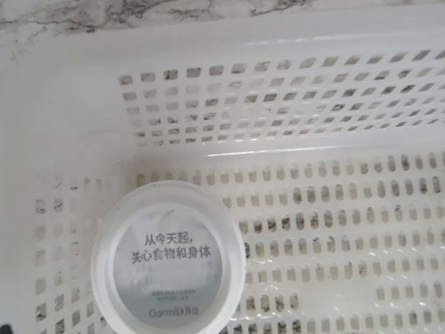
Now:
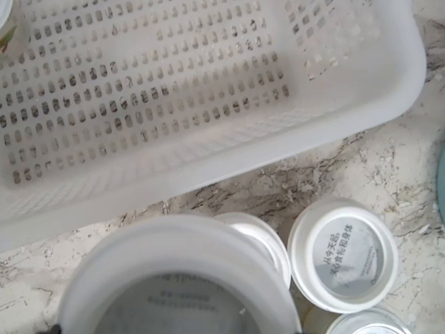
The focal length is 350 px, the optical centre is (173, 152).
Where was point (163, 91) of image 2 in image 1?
out of view
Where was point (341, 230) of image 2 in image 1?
out of view
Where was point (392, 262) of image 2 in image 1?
out of view
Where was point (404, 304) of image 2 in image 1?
out of view
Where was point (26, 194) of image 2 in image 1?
out of view
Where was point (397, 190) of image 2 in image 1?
out of view
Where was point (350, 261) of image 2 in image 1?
out of view
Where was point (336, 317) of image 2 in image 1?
out of view
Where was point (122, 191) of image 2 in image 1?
out of view
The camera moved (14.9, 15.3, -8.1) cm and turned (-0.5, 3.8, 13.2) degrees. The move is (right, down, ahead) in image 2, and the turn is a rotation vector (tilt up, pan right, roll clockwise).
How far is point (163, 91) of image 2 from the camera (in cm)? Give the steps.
In image 1: out of view, so can't triangulate
Depth by eye ≈ 31.9 cm
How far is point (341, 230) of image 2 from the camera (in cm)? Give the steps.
In image 1: out of view, so can't triangulate
Depth by eye ≈ 23.5 cm
